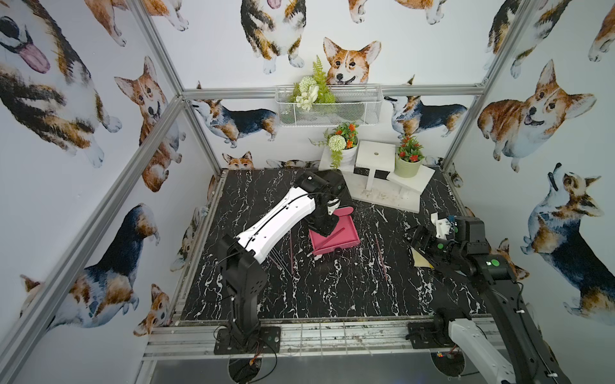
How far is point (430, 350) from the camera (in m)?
0.733
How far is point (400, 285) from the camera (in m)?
0.863
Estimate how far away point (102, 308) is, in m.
0.597
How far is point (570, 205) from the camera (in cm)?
65.5
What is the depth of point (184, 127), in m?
0.986
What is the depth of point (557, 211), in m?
0.694
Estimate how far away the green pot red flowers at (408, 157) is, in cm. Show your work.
Opposite edges: (396, 153), (421, 161)
True span ≈ 9.6 cm
Span in pixels = √((421 - 396)² + (161 - 153)²) = 26 px
Focal length ≈ 240 px
Distance = focal length · true span / span in pixels = 240 · 9.6 / 26 = 88.6 cm
